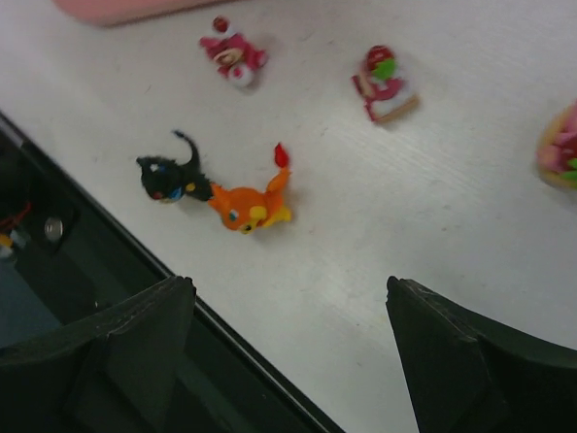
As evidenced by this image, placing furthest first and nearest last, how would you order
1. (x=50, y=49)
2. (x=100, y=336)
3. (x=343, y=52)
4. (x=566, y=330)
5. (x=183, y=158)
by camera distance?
(x=50, y=49), (x=183, y=158), (x=343, y=52), (x=566, y=330), (x=100, y=336)

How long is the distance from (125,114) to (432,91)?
0.321m

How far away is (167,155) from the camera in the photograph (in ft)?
1.325

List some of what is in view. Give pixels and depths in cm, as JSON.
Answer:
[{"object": "round pink toy", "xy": [575, 146], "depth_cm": 23.5}]

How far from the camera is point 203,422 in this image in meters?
0.377

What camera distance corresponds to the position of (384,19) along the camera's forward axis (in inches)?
12.83

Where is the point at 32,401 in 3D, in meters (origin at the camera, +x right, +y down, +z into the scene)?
(-0.042, 0.030, 0.062)

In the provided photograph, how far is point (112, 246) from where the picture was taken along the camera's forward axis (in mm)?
428

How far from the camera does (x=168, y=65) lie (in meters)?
0.407

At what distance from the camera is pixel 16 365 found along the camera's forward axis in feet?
0.200

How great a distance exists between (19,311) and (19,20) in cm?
37.5

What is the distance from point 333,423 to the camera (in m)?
0.331

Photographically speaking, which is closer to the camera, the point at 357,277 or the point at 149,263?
the point at 357,277

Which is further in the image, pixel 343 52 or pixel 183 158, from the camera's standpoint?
pixel 183 158

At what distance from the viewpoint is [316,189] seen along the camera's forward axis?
0.343 m

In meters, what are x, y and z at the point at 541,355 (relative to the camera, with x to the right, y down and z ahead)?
(0.049, 0.027, 0.072)

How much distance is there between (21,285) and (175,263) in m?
0.241

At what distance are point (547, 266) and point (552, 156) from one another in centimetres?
8.2
